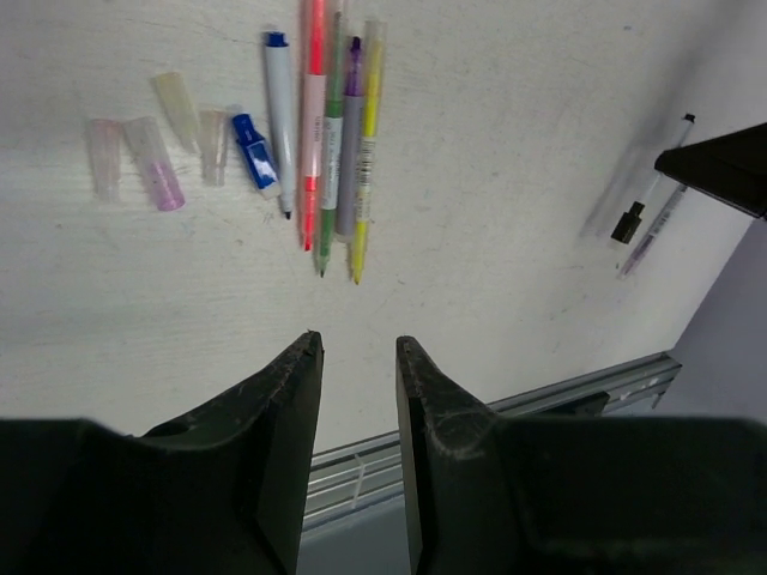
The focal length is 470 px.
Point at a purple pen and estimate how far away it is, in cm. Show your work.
Position in the image: (355, 92)
Endpoints: (344, 241), (358, 38)
Size in pixels = √((358 - 344)² + (241 - 38)²) = 203 px
Actual size ≈ 10.3 cm
Distance = focal length × actual size / size in pixels = 470 × 10.3 / 203 = 23.8 cm
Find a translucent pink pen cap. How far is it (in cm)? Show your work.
Position in the image: (142, 132)
Endpoints: (137, 119), (170, 210)
Size in pixels = √((170 - 137)² + (210 - 119)²) = 97 px
Actual size ≈ 4.2 cm
Distance = focal length × actual size / size in pixels = 470 × 4.2 / 97 = 20.4 cm
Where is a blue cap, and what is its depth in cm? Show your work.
Position in the image: (257, 155)
Endpoints: (240, 114), (269, 186)
Size in pixels = √((269 - 240)² + (186 - 114)²) = 78 px
Actual size ≈ 3.4 cm
Distance = focal length × actual size / size in pixels = 470 × 3.4 / 78 = 20.5 cm
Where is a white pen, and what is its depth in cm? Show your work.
Position in the image: (276, 47)
Endpoints: (276, 31), (290, 217)
Size in pixels = √((290 - 276)² + (217 - 31)²) = 187 px
Actual size ≈ 8.7 cm
Distance = focal length × actual size / size in pixels = 470 × 8.7 / 187 = 21.9 cm
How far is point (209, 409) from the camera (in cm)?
8.8
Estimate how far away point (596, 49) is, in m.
0.305
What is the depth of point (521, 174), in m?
0.331
